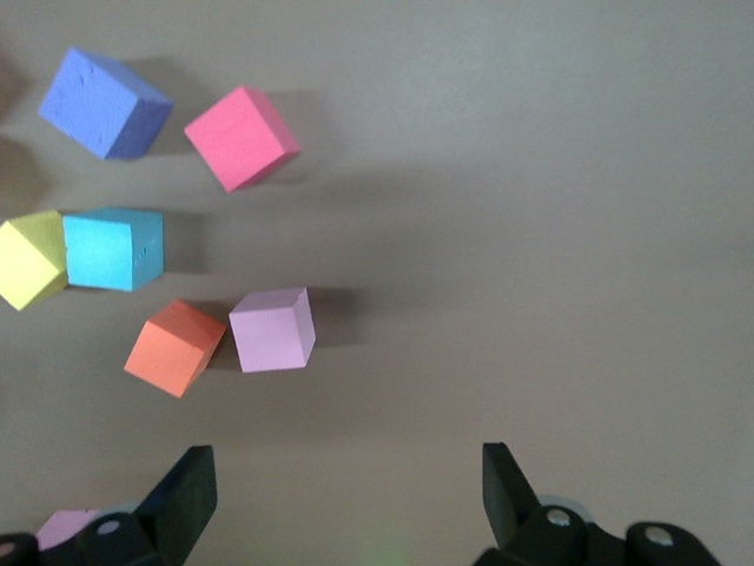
### Someone faces the lens and wants the yellow cube seen at (32, 244). Starting from the orange cube seen at (177, 342), which way should they reach, their left or right?
Right.

### In normalised coordinates running from -1 at the left edge to +1 at the right edge, is the blue cube seen at (98, 100)'s horizontal coordinate positive or negative?
Negative.

### Suppose the robot is aiming for the pink cube seen at (271, 323) but is positioned above the blue cube seen at (98, 100) by mistake. To fix this, should it move left or right?
Right.

### In a mirror-image copy of the picture, is the orange cube seen at (177, 342) farther right than the yellow cube seen at (32, 244)?
No.

